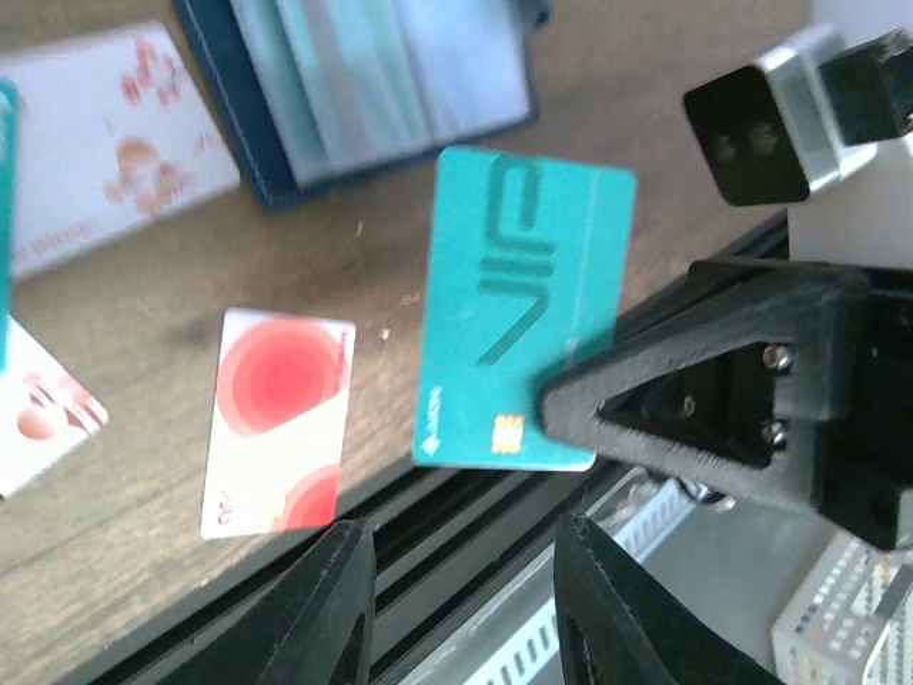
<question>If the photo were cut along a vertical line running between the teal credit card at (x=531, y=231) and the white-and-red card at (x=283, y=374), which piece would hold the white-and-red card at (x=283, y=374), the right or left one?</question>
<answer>left</answer>
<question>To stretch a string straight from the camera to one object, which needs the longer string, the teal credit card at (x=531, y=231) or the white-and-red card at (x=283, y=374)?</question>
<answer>the white-and-red card</answer>
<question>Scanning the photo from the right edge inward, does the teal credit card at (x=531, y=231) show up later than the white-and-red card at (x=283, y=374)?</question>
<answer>no</answer>
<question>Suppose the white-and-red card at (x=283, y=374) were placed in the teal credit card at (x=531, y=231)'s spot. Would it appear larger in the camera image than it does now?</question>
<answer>yes</answer>
